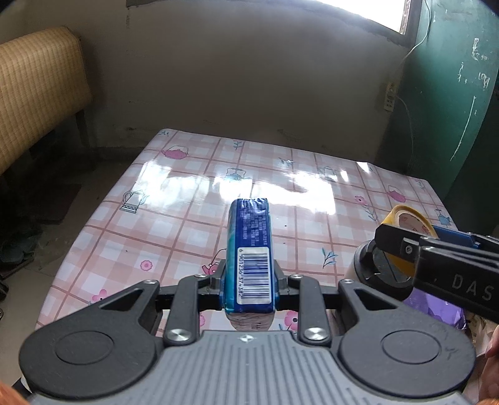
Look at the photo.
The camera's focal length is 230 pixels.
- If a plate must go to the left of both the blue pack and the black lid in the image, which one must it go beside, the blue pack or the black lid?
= the blue pack
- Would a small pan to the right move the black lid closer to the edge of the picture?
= no
